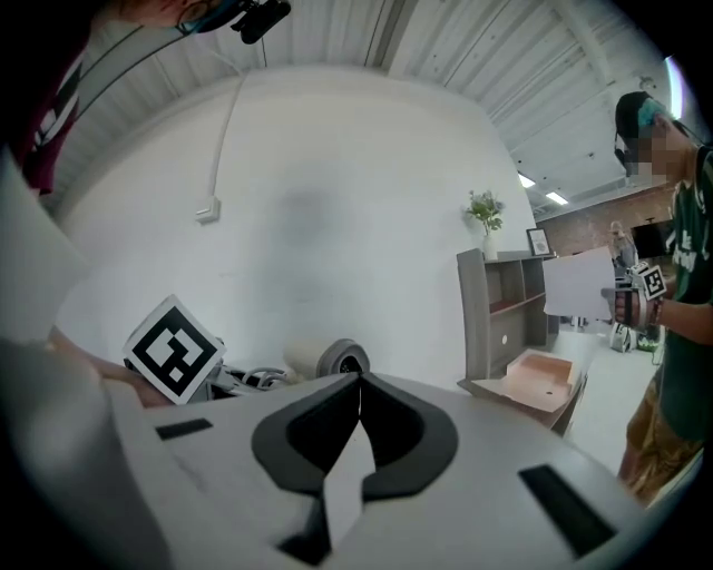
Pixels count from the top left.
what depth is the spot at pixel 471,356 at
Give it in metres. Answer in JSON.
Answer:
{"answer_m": 0.659}
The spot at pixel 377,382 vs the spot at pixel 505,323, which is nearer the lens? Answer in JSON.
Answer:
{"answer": "spot at pixel 377,382"}
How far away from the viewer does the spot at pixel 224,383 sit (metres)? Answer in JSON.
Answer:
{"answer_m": 0.112}
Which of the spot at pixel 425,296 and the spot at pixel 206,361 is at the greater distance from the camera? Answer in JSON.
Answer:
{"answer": "spot at pixel 425,296"}
